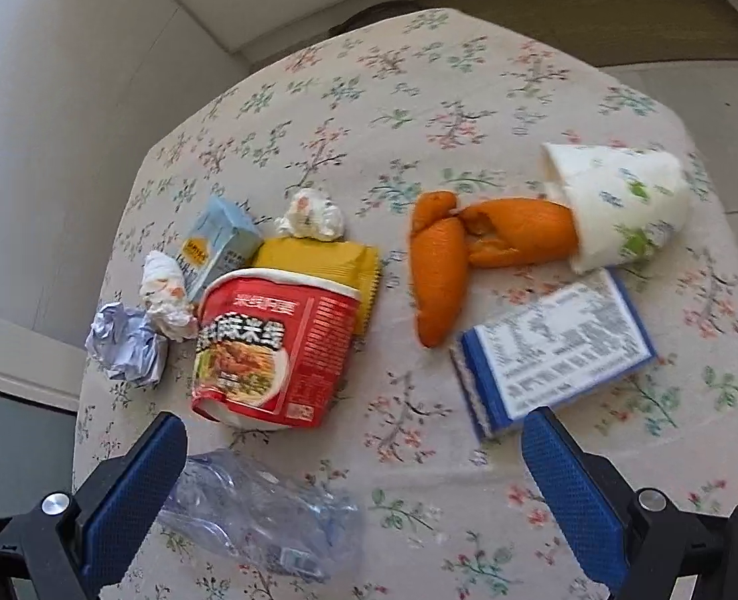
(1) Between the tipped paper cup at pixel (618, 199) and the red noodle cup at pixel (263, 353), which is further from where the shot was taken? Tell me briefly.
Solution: Looks like the red noodle cup.
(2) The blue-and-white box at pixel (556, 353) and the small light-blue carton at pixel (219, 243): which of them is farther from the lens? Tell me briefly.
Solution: The small light-blue carton is further.
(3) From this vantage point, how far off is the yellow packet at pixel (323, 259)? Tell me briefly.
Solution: Approximately 28.3 cm.
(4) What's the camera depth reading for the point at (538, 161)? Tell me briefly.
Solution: 25.2 cm.
